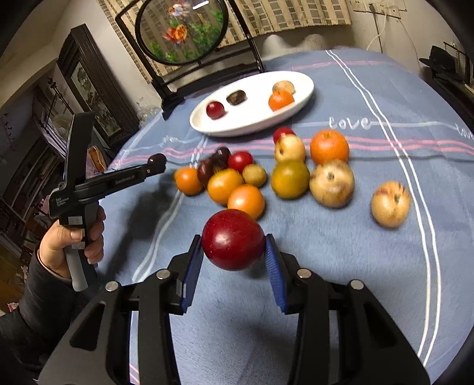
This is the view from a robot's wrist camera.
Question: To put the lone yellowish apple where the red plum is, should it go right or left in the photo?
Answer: left

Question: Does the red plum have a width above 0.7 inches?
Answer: yes

